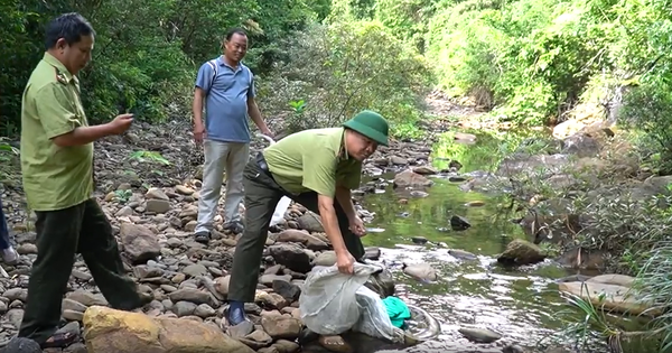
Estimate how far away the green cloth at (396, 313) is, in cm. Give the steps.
Edges: (389, 295), (403, 327)
Physical span ≈ 22.7 cm
Apparent span = √((403 - 389)² + (327 - 295)²) = 35 px
Focal length ≈ 650 px
Depth = focal length · physical span / apparent span = 650 · 22.7 / 35 = 421.6 cm
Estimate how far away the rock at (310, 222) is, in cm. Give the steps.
Edges: (296, 221), (321, 221)
Physical span ≈ 25.2 cm
Apparent span = 321 - 296 = 25 px
Depth = focal length · physical span / apparent span = 650 · 25.2 / 25 = 655.2 cm
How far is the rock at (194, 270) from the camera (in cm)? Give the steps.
Edges: (182, 272), (206, 268)
Physical span ≈ 17.5 cm
Apparent span = √((206 - 182)² + (272 - 268)²) = 24 px
Depth = focal length · physical span / apparent span = 650 · 17.5 / 24 = 474.0 cm
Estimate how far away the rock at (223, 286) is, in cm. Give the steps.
Edges: (224, 275), (224, 295)
Physical span ≈ 13.3 cm
Apparent span = 295 - 275 = 20 px
Depth = focal length · physical span / apparent span = 650 · 13.3 / 20 = 432.2 cm
